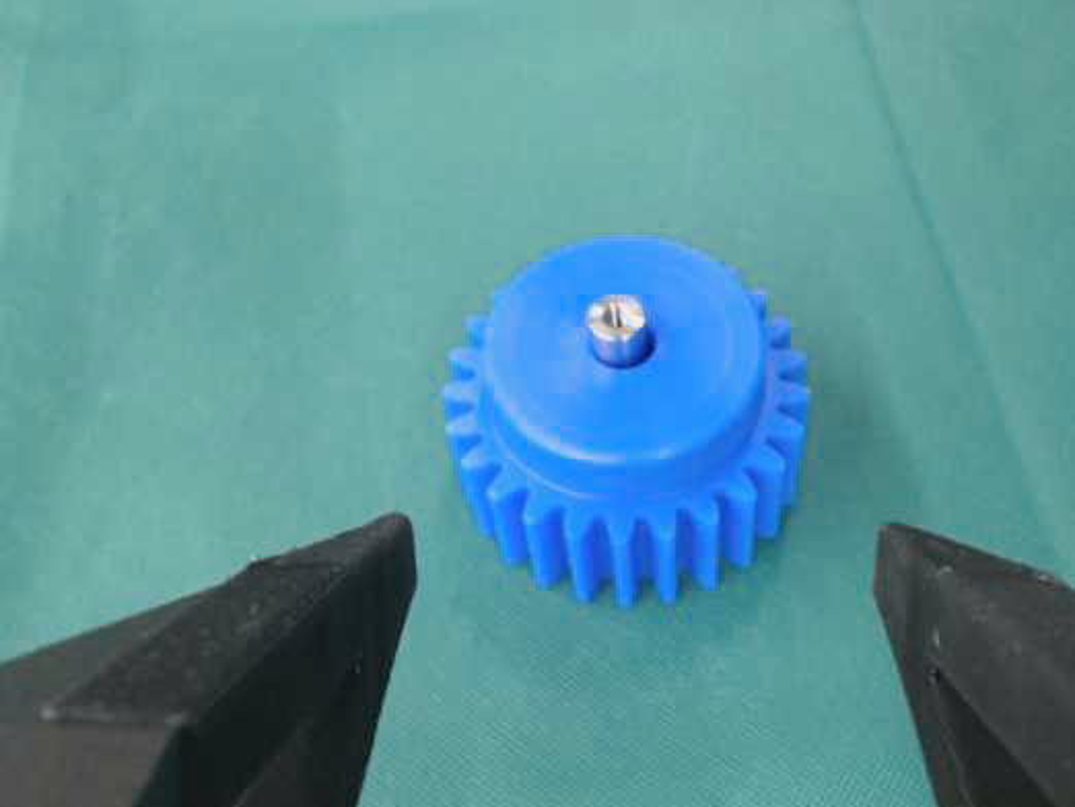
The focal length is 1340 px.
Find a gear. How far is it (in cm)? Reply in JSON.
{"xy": [629, 410], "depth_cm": 26.9}
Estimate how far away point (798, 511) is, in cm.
30.7
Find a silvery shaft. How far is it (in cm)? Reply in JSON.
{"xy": [614, 316], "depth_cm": 27.5}
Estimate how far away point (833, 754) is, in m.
0.28
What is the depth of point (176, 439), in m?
0.32
